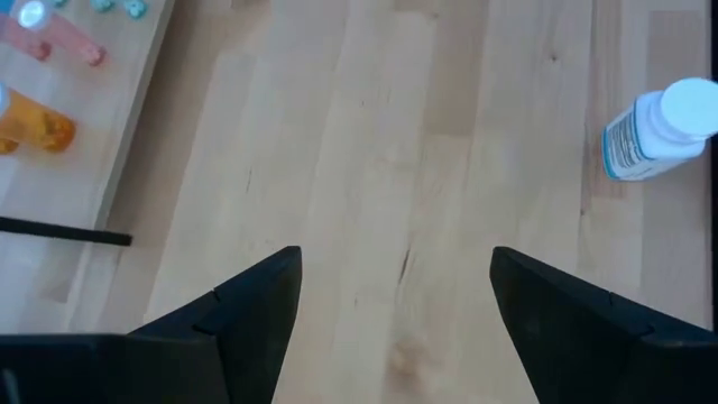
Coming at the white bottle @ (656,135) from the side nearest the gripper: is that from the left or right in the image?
left

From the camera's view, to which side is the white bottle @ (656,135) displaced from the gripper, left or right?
right

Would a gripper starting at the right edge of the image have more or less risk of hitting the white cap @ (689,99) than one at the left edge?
more

